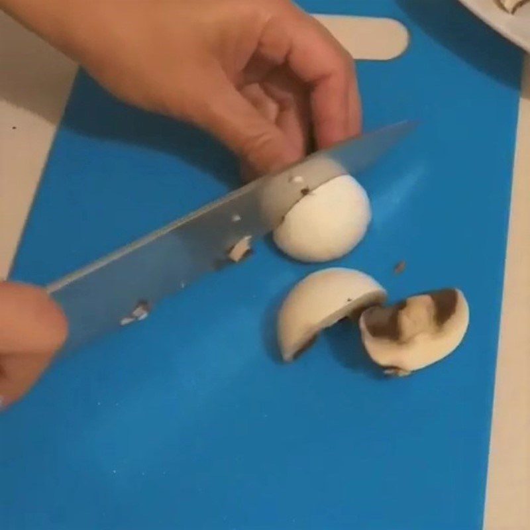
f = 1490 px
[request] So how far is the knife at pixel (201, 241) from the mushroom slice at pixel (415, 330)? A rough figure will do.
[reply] 107 mm
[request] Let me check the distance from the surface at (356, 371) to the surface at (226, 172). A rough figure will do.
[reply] 134 mm
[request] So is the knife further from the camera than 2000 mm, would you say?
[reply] Nope
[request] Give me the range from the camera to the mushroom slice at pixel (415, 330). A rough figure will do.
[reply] 674 mm
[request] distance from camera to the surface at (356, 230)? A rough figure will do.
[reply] 712 mm
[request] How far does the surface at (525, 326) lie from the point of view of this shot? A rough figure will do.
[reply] 698 mm
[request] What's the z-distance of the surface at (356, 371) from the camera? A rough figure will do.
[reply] 693 mm
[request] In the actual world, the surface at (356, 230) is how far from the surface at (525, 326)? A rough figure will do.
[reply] 91 mm
